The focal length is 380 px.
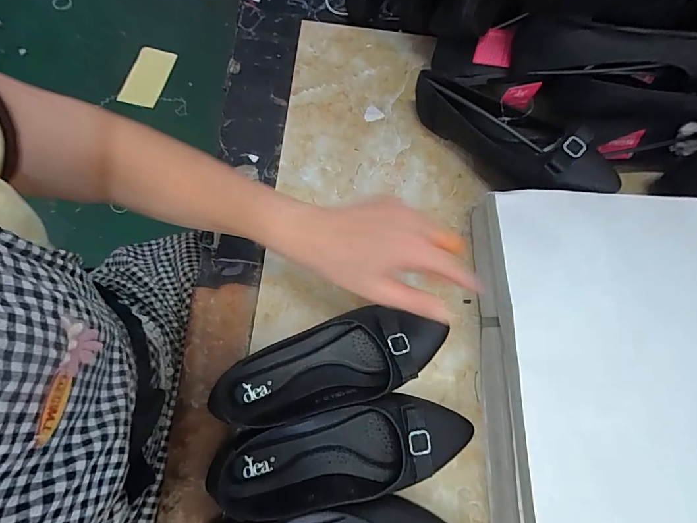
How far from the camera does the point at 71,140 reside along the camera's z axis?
0.932ft

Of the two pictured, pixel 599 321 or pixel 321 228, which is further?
pixel 599 321

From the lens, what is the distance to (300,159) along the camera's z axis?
1.628ft

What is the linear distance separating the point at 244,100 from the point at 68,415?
1.451ft

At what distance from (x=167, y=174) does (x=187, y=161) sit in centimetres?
2.2

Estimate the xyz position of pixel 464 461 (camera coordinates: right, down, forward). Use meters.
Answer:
(0.120, 0.207, 0.401)

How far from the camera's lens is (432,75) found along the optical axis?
1.546ft

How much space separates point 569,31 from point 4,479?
63.2 cm

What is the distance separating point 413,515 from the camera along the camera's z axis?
36.2 cm

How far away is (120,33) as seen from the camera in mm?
1567

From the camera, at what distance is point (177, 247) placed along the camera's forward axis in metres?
0.55

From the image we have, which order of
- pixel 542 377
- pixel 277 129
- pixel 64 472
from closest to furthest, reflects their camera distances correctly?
pixel 64 472, pixel 542 377, pixel 277 129

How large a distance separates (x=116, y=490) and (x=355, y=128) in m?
0.47

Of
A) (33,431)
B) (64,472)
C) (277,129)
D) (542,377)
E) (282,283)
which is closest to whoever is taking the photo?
(33,431)

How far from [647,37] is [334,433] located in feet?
1.78

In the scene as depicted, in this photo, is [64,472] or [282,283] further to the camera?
[282,283]

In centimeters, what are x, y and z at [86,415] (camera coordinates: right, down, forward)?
(-18.7, 10.9, 26.7)

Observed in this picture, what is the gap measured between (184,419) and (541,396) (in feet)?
1.18

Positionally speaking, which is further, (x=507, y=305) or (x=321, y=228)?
(x=507, y=305)

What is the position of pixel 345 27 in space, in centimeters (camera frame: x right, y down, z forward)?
(-0.5, -35.7, 57.0)

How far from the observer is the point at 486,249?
43.5 centimetres

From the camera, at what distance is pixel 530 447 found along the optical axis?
360 millimetres

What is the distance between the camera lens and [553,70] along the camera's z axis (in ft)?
1.53
